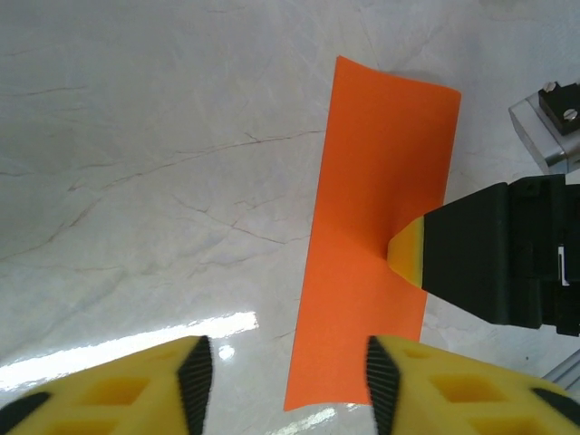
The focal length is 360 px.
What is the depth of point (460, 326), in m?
0.296
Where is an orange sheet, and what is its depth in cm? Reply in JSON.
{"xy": [391, 124], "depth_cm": 21.0}
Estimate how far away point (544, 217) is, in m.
0.146
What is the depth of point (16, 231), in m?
0.114
